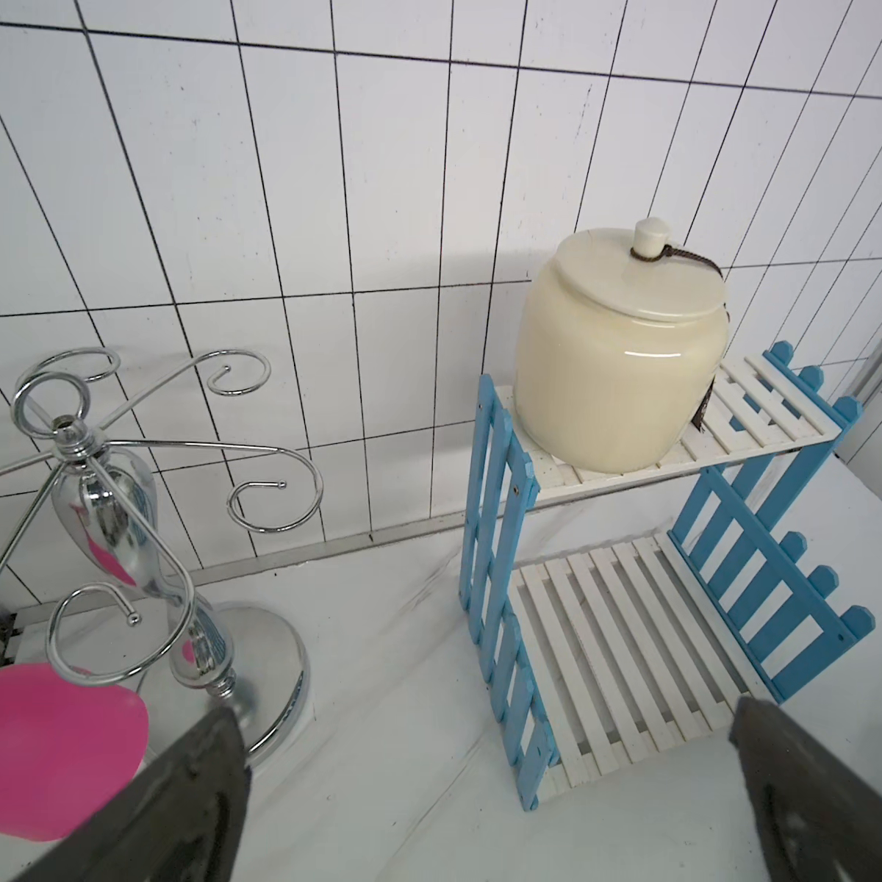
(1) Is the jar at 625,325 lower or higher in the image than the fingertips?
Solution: Higher.
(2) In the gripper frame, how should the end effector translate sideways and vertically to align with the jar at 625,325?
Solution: 7.8cm to the right, 2.2cm up.
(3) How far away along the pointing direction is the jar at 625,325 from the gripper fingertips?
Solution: 19.5cm.
